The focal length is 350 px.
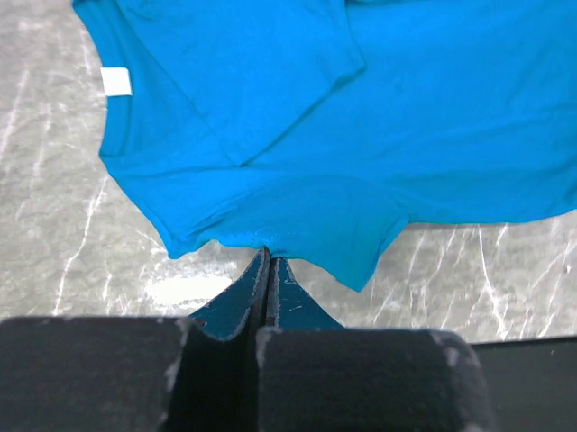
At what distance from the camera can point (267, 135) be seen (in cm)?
35.5

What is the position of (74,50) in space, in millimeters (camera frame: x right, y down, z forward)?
(-213, -168, 349)

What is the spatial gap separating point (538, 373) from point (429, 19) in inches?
15.43

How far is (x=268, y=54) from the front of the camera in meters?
0.350

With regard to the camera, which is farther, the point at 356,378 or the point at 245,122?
the point at 245,122

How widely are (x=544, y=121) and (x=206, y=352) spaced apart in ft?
1.453

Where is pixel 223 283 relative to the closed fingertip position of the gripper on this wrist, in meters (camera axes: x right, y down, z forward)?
(-0.060, 0.050, 0.214)

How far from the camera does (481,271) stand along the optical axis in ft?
1.219

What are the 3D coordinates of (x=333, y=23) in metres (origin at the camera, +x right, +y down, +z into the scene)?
(0.046, -0.194, 0.349)

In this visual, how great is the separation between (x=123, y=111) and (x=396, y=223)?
0.962 feet

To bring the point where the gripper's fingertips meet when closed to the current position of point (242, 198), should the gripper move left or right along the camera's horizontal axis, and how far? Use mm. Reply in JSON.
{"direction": "left", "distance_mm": 39}

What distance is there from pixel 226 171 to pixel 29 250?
0.217 metres

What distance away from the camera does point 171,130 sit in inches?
13.85

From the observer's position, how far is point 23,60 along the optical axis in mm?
348

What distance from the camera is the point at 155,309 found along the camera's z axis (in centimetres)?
36.2

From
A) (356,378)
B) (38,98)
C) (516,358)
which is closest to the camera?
(356,378)

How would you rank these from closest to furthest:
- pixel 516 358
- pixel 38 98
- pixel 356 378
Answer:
pixel 356 378 < pixel 38 98 < pixel 516 358

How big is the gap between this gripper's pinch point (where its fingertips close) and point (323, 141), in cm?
23.4

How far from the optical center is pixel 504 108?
36.4 centimetres

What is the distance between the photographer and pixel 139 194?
1.153 ft

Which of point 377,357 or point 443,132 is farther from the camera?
point 443,132

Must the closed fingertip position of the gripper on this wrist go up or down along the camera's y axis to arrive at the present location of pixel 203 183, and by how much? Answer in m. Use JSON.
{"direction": "up", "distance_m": 0.053}

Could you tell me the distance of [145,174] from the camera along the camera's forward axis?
351 mm

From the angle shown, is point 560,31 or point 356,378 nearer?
point 356,378

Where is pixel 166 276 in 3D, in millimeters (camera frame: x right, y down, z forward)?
(-124, 60, 361)

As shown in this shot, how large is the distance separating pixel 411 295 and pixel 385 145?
16.0 cm

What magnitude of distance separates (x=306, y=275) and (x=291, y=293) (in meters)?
0.271
